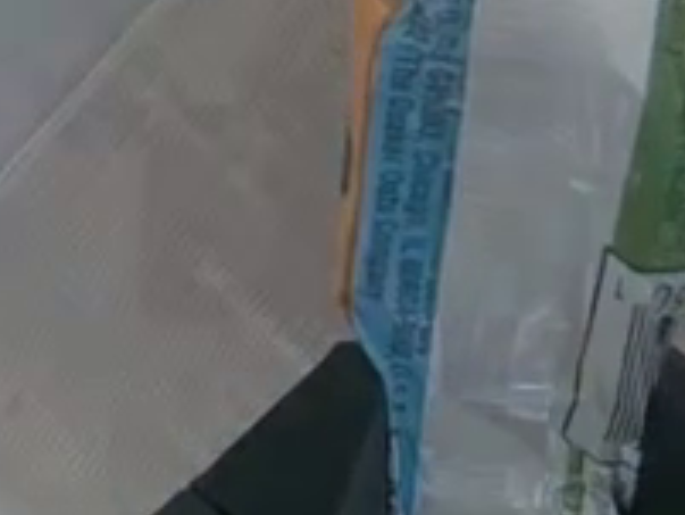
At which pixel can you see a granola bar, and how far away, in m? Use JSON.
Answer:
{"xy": [604, 18], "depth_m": 0.080}

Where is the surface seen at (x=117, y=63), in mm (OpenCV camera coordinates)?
(-27, -23, 133)

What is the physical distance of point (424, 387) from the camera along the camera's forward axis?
0.094 metres

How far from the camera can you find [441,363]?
3.65 inches

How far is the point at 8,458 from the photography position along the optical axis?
14.7 centimetres

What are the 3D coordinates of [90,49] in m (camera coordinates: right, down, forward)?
(-0.030, -0.025, 0.133)

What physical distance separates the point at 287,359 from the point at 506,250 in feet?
0.185

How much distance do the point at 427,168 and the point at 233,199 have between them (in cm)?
5.2

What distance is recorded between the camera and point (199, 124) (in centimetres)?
13.4

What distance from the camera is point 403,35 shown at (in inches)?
3.30

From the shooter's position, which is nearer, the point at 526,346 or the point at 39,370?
the point at 526,346

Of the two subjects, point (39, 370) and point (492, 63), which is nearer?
point (492, 63)

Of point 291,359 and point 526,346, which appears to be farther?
point 291,359

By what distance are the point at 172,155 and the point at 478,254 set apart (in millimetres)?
57

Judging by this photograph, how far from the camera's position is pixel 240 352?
0.140m

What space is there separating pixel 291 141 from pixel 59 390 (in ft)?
0.147

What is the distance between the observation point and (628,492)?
99mm

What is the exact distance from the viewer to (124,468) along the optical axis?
0.477 feet
